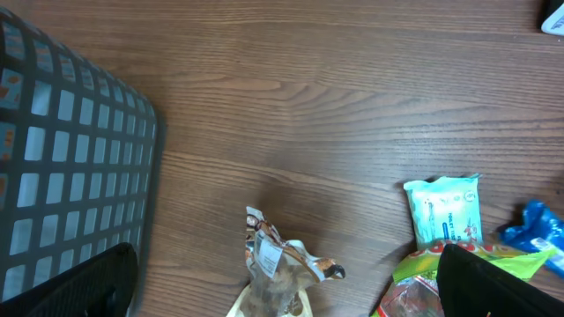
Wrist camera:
Q: If the end effector travels 7 centimetres straight along where it's pointed, does it stop short of the green packet at [522, 263]?
A: Yes
Q: If the end effector travels 8 centimetres straight along where it's pointed, does it stop short of the blue packet at [533, 237]?
A: Yes
Q: If the end effector travels 32 centimetres straight along where it's pointed, does it stop short of the teal packet at [443, 199]?
A: No
